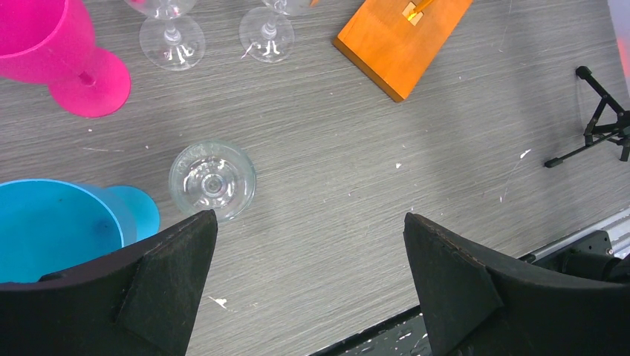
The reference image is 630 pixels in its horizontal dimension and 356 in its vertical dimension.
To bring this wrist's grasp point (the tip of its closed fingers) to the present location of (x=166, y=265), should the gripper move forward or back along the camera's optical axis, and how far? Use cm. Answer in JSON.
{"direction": "back", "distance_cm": 5.0}

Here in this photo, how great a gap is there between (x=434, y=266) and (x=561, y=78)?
1.986 ft

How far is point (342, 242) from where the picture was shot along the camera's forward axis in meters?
0.405

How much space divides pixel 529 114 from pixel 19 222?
63.3 centimetres

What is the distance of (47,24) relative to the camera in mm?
251

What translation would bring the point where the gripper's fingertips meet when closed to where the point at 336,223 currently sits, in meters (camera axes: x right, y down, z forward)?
(0.030, 0.038, 0.254)

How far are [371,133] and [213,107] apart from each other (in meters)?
0.200

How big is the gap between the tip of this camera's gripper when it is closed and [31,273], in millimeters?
199

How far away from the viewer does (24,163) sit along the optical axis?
310 millimetres

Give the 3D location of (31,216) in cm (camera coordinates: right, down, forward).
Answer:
(-19.1, 2.5, 21.4)

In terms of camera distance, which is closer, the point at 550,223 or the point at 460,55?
the point at 460,55

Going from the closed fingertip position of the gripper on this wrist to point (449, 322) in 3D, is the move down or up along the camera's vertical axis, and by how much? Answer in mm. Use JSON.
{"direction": "down", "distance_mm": 27}

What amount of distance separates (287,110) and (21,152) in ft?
0.891

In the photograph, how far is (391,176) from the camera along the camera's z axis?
43.1 cm

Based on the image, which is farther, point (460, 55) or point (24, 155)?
point (460, 55)

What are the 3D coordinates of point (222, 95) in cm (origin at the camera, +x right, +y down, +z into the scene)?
(-10.7, -9.7, 37.0)

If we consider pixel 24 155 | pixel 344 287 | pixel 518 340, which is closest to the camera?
pixel 518 340

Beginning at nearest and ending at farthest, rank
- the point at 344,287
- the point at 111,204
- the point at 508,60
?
the point at 111,204, the point at 344,287, the point at 508,60

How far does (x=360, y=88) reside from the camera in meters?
0.423

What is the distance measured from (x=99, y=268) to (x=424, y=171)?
42.3cm

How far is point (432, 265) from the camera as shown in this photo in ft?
0.371

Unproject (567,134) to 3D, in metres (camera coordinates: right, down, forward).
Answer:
(0.427, -0.075, 0.537)

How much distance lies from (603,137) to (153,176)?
64.2 centimetres

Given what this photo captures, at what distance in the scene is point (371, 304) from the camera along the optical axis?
1.354 feet

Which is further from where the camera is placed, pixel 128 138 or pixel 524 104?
pixel 524 104

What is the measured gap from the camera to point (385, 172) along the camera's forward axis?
42.8 centimetres

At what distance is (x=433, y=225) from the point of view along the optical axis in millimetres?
122
